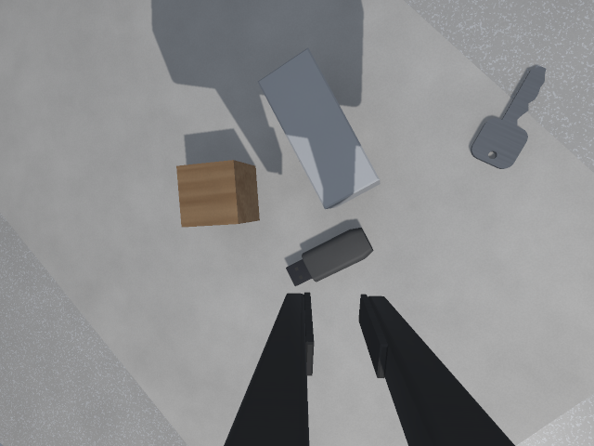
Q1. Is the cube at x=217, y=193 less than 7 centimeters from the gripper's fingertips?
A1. No.

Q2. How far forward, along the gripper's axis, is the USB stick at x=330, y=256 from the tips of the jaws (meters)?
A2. 0.072 meters.

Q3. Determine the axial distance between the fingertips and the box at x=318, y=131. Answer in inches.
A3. 2.1 inches.

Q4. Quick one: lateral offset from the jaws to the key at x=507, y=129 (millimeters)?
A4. Right by 91 millimeters.

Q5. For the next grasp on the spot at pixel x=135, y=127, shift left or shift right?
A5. Left.

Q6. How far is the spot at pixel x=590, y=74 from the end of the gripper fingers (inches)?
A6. 6.6 inches.

